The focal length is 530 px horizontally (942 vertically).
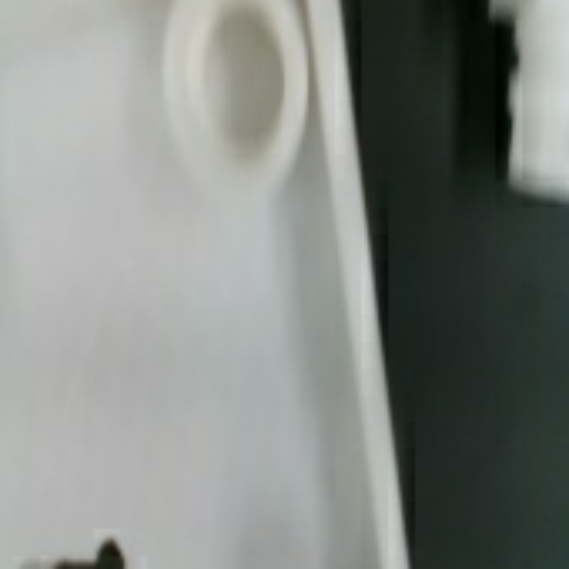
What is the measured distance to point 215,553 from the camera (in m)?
0.172

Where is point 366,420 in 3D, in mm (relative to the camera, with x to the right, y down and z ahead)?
(26, 24, 164)

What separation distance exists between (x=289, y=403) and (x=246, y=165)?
0.147 ft

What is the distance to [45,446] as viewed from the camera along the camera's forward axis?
168 millimetres

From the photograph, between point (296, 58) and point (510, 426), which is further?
point (510, 426)

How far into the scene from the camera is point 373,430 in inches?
6.47

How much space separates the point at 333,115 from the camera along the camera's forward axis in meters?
0.152

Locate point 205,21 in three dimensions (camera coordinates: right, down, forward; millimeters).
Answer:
(-21, -40, 146)

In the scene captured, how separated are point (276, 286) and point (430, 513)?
0.066 meters

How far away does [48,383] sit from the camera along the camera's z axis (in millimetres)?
165

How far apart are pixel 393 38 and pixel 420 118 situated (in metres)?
0.015

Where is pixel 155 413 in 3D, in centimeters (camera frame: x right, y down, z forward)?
(-4.0, 2.3, 16.6)

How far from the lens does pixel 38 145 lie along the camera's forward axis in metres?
0.156

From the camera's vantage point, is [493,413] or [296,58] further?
[493,413]

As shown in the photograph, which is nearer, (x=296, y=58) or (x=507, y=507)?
(x=296, y=58)

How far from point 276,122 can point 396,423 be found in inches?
2.57

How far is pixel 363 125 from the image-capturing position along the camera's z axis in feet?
0.505

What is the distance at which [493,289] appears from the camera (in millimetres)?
160

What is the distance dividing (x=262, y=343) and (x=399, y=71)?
61 mm

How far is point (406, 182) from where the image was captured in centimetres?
15.6

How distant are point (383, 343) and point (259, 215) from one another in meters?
0.044
